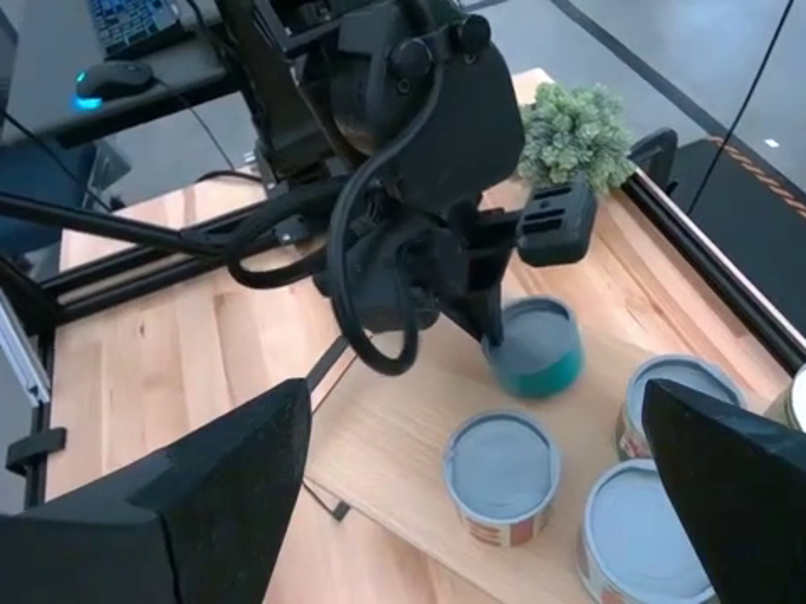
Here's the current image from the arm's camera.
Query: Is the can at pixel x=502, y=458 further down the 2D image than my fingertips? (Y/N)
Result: Y
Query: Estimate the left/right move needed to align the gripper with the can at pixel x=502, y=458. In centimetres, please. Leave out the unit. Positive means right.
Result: 2.7
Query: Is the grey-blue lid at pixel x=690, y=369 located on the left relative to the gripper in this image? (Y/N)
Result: N
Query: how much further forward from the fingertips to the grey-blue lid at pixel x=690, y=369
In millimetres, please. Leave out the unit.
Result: 191
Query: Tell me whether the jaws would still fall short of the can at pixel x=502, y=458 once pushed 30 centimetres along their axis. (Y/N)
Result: N
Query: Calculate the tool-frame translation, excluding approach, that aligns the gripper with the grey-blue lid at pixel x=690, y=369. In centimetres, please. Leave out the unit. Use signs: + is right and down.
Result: (14.0, 9.3)
